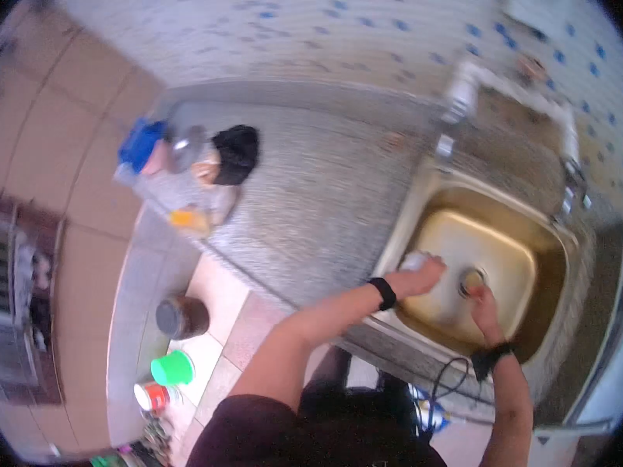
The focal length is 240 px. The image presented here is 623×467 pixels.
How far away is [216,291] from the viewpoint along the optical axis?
1702 millimetres

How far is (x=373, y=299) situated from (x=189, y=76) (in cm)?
120.1

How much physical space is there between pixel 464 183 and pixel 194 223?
0.785 m

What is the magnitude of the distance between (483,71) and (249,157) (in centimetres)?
70.6

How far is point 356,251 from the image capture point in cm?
58.5

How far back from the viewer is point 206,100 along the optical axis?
3.017 ft

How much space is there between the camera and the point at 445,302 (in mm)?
642

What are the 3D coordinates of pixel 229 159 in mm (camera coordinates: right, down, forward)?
(-283, -255, 763)

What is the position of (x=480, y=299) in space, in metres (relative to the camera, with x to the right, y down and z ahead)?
(0.405, 0.159, 0.455)

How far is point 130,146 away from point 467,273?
175.8cm

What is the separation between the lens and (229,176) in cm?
76.2

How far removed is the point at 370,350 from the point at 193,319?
1788mm

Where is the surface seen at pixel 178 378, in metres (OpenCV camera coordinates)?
(-1.238, 1.373, 1.688)

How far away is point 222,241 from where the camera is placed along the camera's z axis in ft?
2.443

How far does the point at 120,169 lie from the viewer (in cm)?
112.2

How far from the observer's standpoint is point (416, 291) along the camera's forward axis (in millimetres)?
405

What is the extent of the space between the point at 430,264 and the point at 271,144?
0.619m

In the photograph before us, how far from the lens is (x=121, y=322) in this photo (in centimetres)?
144.8
